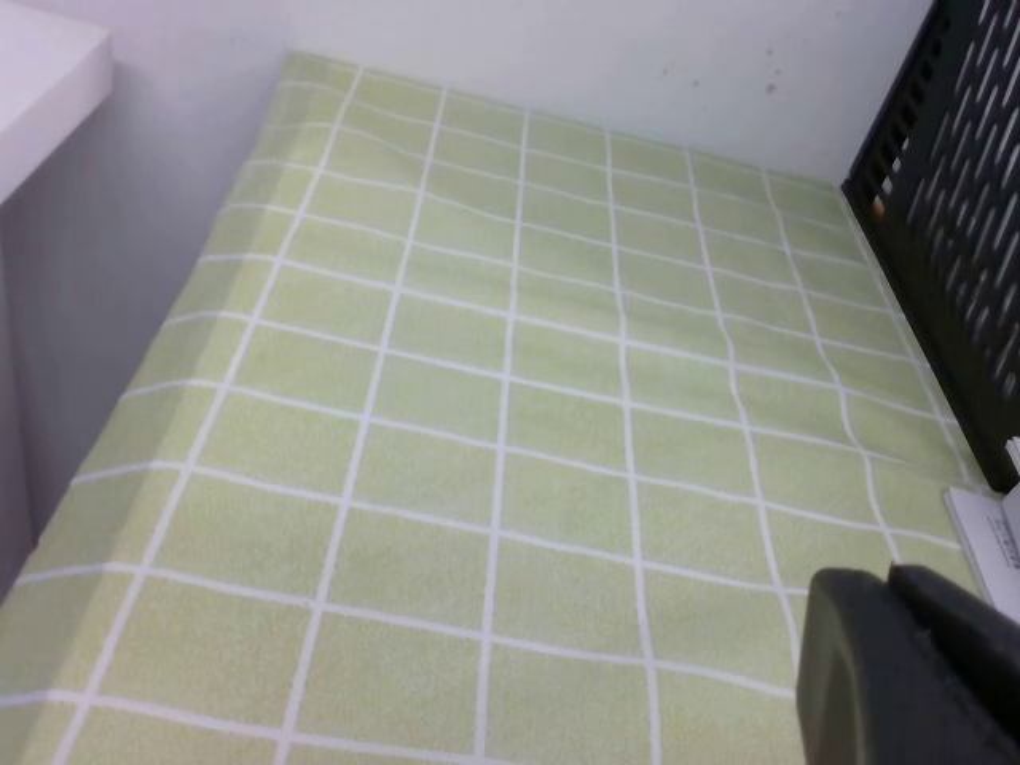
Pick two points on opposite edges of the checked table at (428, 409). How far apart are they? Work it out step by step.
Actual size ≈ 35.0 cm
Edge pixels: (115, 407), (950, 413)
Size in pixels = √((950 - 115)² + (413 - 407)²) = 835 px
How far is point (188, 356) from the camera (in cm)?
34.6
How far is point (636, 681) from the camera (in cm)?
28.5
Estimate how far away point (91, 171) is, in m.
0.59
